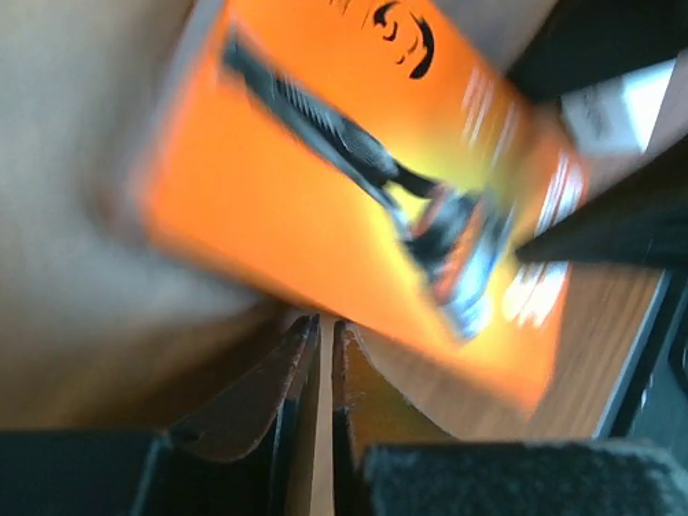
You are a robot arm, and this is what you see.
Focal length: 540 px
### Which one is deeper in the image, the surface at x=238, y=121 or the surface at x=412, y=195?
the surface at x=412, y=195

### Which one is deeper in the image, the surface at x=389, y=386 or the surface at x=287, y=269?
the surface at x=287, y=269

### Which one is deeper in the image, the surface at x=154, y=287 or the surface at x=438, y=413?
the surface at x=438, y=413

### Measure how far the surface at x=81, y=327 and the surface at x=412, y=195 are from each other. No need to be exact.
95 millimetres

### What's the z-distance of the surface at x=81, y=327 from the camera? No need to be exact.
124 millimetres

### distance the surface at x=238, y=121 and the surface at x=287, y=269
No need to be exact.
38 millimetres

